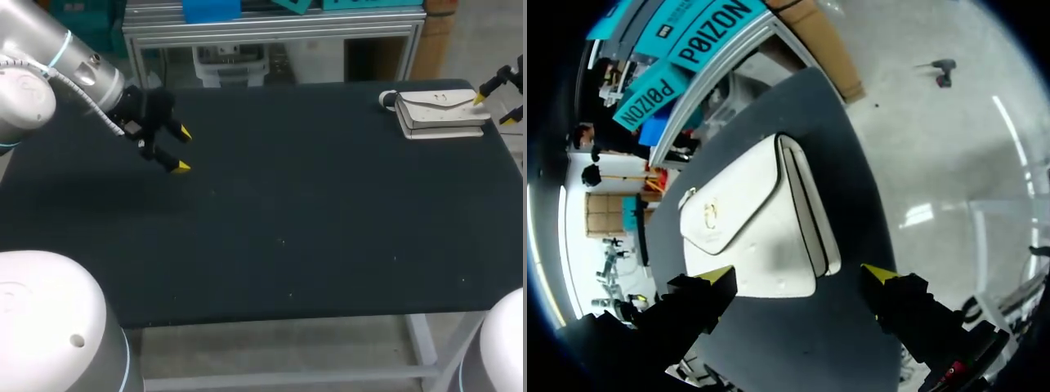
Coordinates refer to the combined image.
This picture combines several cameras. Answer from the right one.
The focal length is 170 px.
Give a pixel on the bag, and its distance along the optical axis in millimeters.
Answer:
(752, 221), 133 millimeters

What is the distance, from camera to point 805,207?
0.420ft

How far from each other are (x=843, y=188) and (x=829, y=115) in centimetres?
7.8

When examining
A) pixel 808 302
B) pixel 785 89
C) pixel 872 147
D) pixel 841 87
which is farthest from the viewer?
pixel 872 147

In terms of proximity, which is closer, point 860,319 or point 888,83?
point 860,319

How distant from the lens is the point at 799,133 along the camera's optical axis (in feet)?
0.59

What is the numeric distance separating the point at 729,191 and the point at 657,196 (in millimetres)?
3700

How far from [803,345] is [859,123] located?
3.294ft

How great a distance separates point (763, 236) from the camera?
12.7cm

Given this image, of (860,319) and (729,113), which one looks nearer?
(860,319)

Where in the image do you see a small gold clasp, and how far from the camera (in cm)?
(710, 214), 16.0 cm

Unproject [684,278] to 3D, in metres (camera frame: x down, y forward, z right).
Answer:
(0.042, 0.074, -0.063)

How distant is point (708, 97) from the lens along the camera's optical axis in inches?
39.23

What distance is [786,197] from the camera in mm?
117

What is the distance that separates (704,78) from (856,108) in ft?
2.67

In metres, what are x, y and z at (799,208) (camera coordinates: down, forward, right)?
(0.003, 0.118, 0.001)

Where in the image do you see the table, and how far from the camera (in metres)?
(796, 335), 0.174 metres

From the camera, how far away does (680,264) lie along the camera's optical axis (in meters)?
0.37

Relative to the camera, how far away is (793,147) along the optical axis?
0.15 m

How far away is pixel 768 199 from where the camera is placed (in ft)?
0.41
